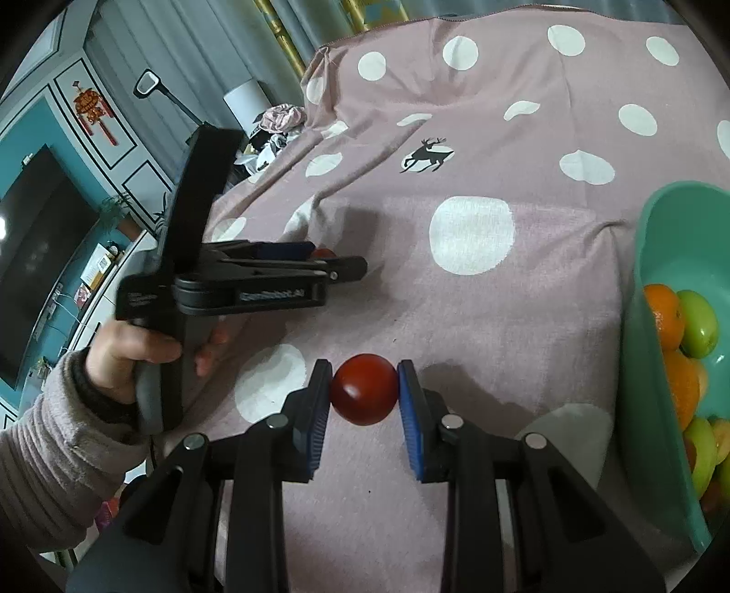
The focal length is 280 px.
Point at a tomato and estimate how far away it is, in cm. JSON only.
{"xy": [363, 390], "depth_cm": 10.5}
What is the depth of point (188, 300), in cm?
11.5
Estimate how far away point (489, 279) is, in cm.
18.3
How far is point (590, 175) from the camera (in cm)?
19.5
